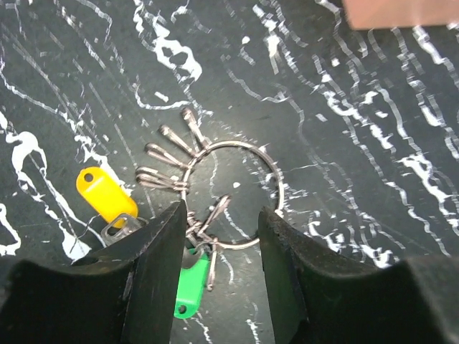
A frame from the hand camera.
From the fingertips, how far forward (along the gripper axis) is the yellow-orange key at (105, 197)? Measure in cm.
roughly 2.8 cm
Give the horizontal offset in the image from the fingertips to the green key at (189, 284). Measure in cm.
left 2.3 cm
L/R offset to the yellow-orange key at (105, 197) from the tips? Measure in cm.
left 7.9 cm
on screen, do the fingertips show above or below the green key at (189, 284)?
above
